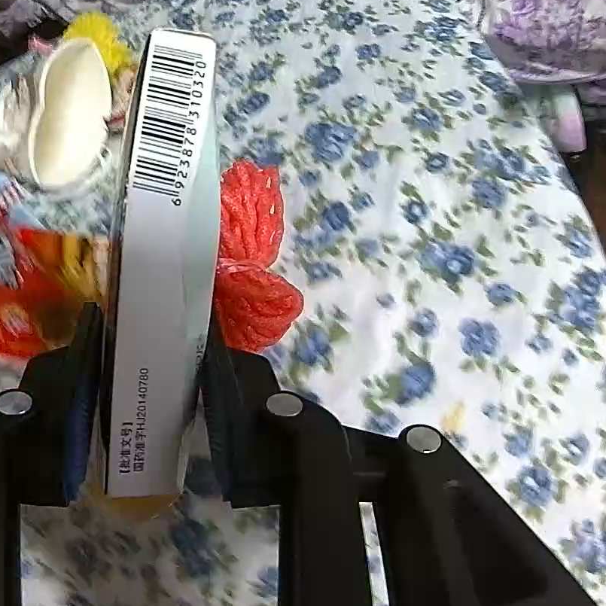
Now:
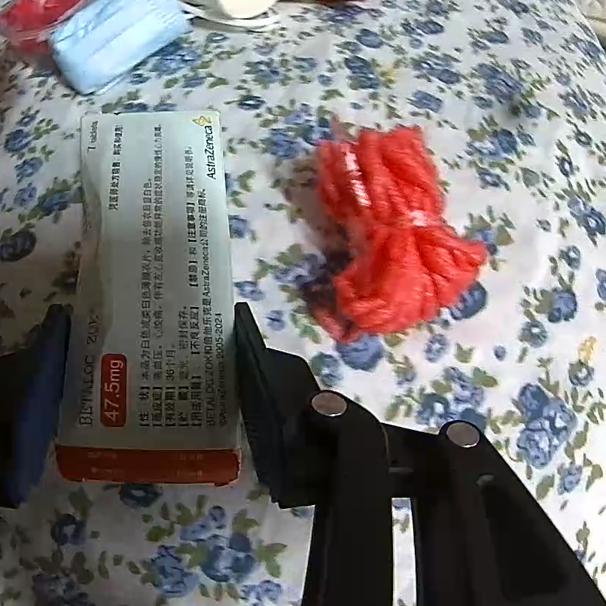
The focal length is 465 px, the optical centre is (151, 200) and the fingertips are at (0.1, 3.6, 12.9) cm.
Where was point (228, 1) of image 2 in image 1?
[52, 179]
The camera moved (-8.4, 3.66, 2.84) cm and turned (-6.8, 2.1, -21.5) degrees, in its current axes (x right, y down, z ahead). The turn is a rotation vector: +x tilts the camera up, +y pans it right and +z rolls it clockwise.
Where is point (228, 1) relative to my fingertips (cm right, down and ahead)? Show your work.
Same point in image 1: (52, 179)
Lens distortion: noticeable, but triangulation still works here
Without the rotation = (52, 179) rotated by (6.8, -2.1, 21.5) degrees = (58, 85)
Parallax in x = 58 - 228 = -170 px
Pixels from centre = 58 - 151 = -93 px
Depth = (focal length * move right - pixels from centre * move ahead) / parallax = (465 * (-8.4) - (-93) * 2.84) / (-170) = (-3906 - (-264.12)) / (-170) = -3641.88 / (-170) = 21.4 cm
Right of the camera ~ 3.9 cm
Down from the camera ~ -10.0 cm
Offset = (right, down, depth) - fingertips = (3.9, -10.0, 21.4) - (0.1, 3.6, 12.9) = (3.8, -13.6, 8.5) cm
Is that point where the fingertips would close? no
